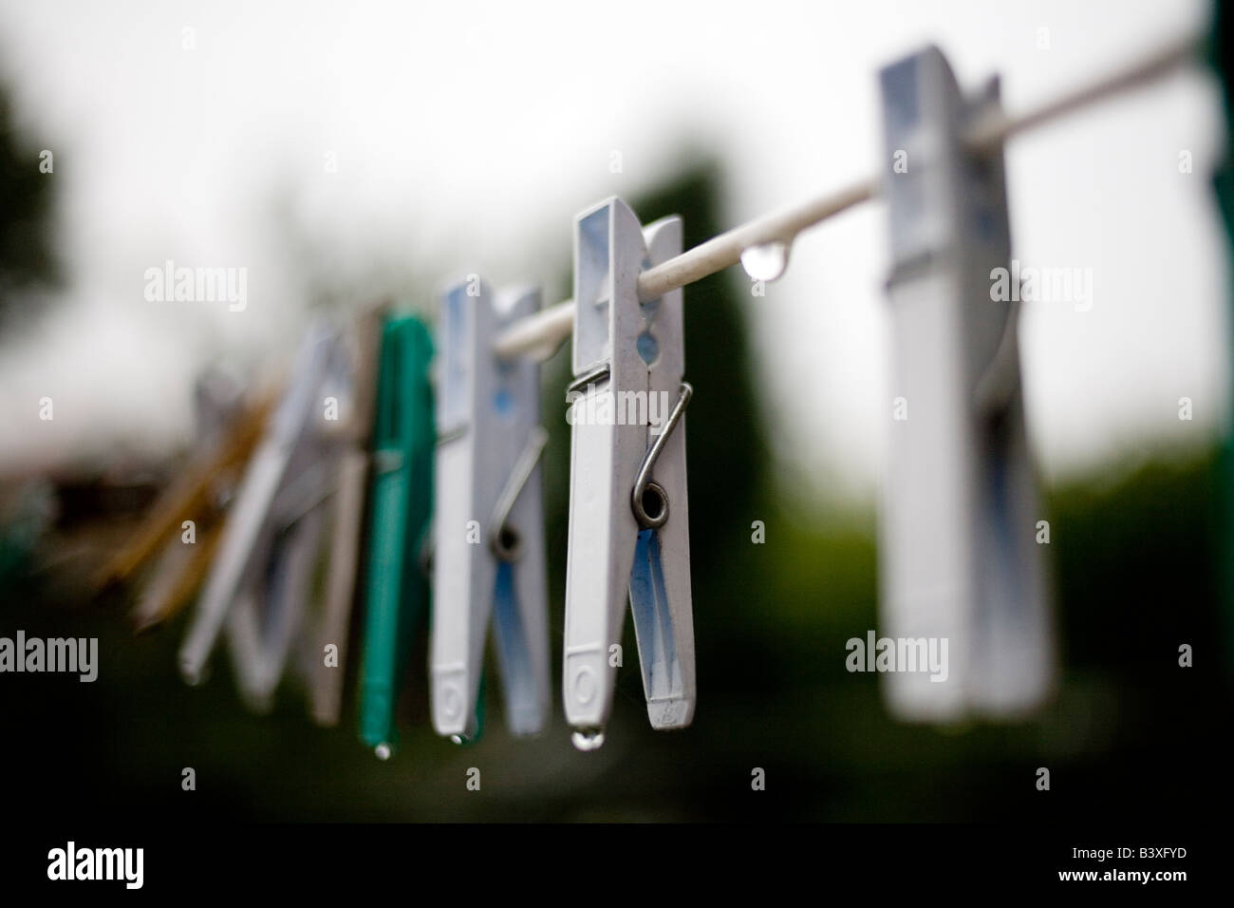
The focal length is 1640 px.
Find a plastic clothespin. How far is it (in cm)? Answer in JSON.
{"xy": [954, 418], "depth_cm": 17.8}
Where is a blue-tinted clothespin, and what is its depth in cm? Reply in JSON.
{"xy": [626, 476], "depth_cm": 21.6}
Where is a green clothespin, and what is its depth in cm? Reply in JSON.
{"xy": [398, 524], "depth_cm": 27.4}
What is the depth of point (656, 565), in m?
0.219
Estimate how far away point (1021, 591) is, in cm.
18.2
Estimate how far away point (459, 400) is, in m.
0.264
